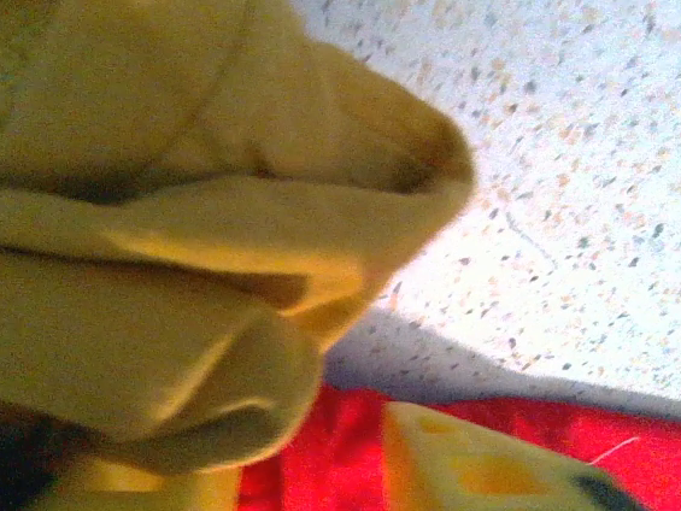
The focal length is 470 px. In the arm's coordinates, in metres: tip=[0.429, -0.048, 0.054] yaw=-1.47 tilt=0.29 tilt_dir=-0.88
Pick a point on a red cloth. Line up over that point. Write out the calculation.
Red cloth: pixel (316, 493)
Going straight down, the gripper lands at: (275, 334)
Error right in the picture ~ 0.007 m
Error up in the picture ~ -0.039 m
Picture right, in the arm's axes = (cos(yaw), sin(yaw)) = (cos(-1.47), sin(-1.47)) = (0.101, -0.995)
Picture up, in the arm's axes = (-sin(yaw), cos(yaw)) = (0.995, 0.101)
Move = error right * picture right + error up * picture up = 0.007 * (0.101, -0.995) + (-0.039) * (0.995, 0.101) = (-0.038, -0.011) m
New position = tip + move = (0.429, -0.048) + (-0.038, -0.011) = (0.391, -0.059) m
Distance to move = sqrt((-0.038)**2 + (-0.011)**2) = 0.040 m
Already lined up (within 0.02 m)? 0.040 >= 0.02, so no
